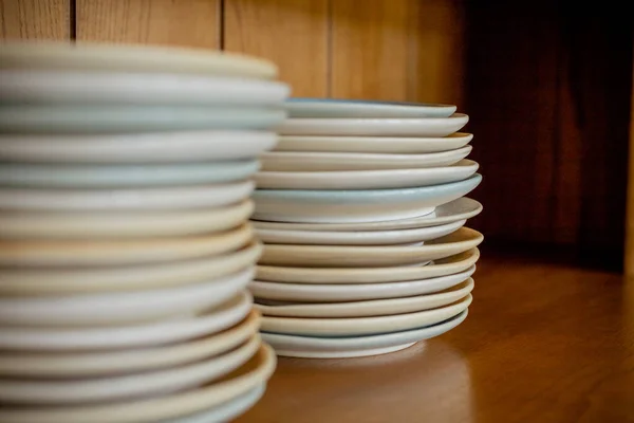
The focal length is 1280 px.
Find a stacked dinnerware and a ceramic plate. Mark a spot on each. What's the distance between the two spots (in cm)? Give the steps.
Stacked dinnerware: pixel (364, 228), depth ≈ 103.8 cm
Ceramic plate: pixel (356, 203), depth ≈ 103.2 cm
Offset across the image ≈ 2.1 cm
Depth offset = 103.8 - 103.2 = 0.6 cm
Distance = √(offset across the image² + depth offset²) = √(2.1² + 0.6²) = 2.2 cm
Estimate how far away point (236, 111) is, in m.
0.83
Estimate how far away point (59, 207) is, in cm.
79.2
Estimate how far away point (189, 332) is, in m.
0.83
